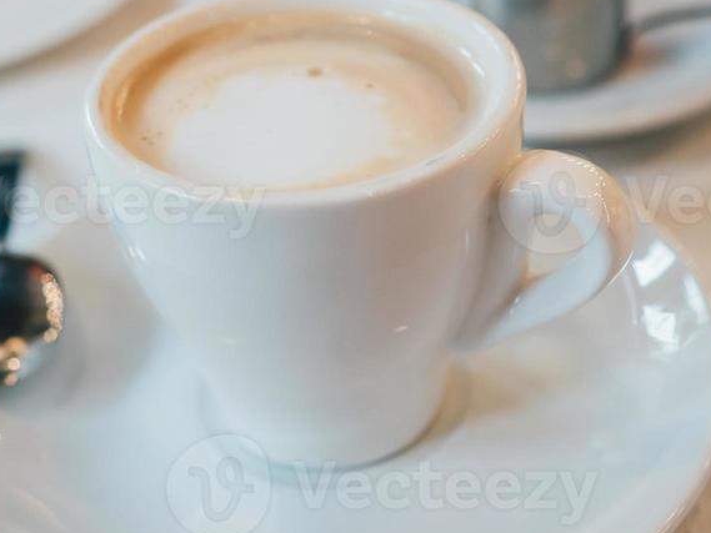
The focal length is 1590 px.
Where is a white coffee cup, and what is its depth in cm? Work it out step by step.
Position in the image: (355, 254)
Edges: (135, 270), (630, 215)
Span in the image = √((630 − 135)² + (270 − 215)²) = 498 px
Actual span ≈ 9.4 cm
Distance from the camera = focal length × actual span ÷ span in the image = 1590 × 9.4 ÷ 498 = 30.0 cm
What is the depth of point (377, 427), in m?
0.320
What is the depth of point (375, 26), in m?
0.333
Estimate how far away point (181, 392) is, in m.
0.341
